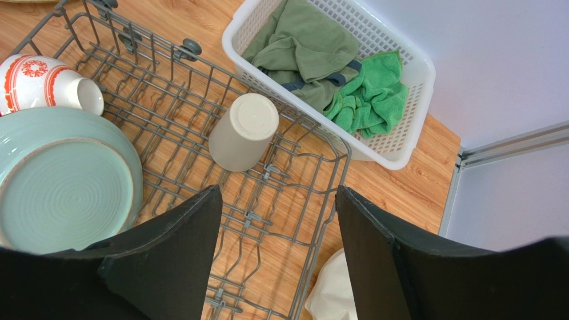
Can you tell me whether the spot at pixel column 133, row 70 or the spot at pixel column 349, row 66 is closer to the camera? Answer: That would be the spot at pixel column 133, row 70.
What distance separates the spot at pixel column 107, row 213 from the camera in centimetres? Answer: Roughly 33.9 centimeters.
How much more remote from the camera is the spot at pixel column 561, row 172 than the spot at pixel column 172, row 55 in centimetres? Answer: Depth difference is 11.3 centimeters.
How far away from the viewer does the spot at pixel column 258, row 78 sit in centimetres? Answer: Looks like 40.7 centimeters.
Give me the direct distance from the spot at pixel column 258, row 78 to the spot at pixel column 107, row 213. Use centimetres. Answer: Estimated: 25.9 centimeters.
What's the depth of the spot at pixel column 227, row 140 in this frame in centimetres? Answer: Maybe 36.5 centimeters.
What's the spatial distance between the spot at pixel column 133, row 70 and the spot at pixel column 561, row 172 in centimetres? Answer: Roughly 76.2 centimeters.
